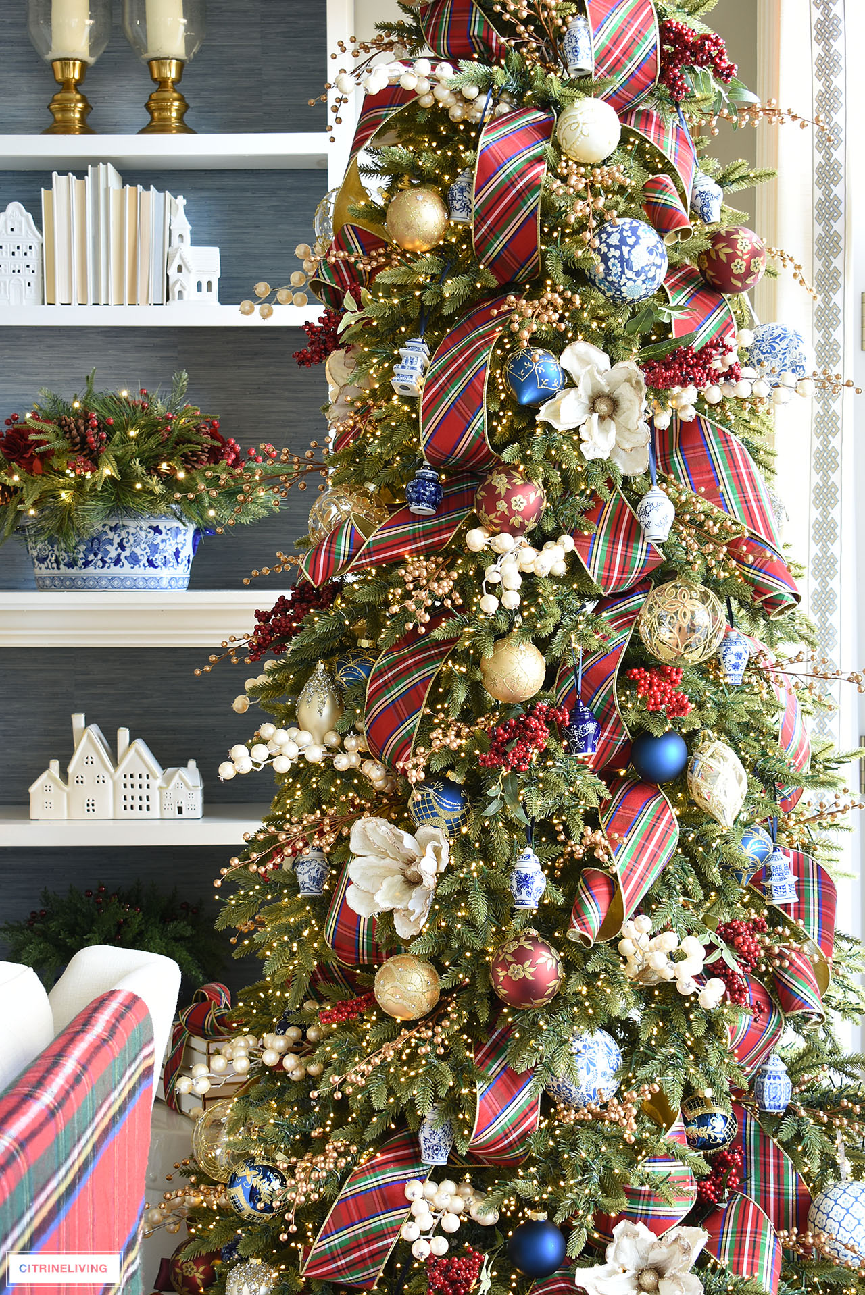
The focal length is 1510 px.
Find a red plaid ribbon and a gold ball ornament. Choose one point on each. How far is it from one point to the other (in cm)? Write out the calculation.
Red plaid ribbon: pixel (462, 391), depth: about 197.4 cm
Gold ball ornament: pixel (681, 623), depth: about 196.0 cm
Offset in the image plane: about 41.7 cm
Depth offset = 197.4 - 196.0 = 1.4 cm
Total distance = sqrt(offset in the image plane^2 + depth offset^2) = sqrt(41.7^2 + 1.4^2) = 41.7 cm
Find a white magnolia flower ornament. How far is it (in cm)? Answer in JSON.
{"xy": [602, 408], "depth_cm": 197.9}
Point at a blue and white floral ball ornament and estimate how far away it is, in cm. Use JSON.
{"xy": [628, 260], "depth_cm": 197.3}
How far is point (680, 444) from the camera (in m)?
2.077
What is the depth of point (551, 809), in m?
1.983
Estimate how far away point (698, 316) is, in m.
2.077
